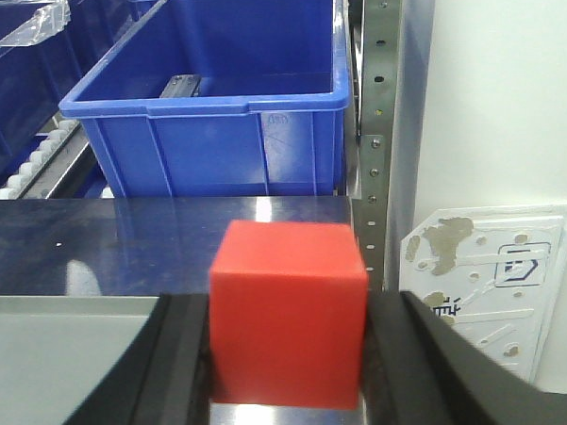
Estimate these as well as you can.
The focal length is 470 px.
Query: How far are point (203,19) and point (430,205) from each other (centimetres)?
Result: Roughly 55.0 cm in a straight line.
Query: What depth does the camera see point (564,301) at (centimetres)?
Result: Looks like 92.5 cm.
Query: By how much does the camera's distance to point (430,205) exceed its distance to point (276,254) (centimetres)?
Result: Roughly 72.9 cm.
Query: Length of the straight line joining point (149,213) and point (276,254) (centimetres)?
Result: Looks like 51.7 cm.
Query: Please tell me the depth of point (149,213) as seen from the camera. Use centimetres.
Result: 58.8 cm or so.
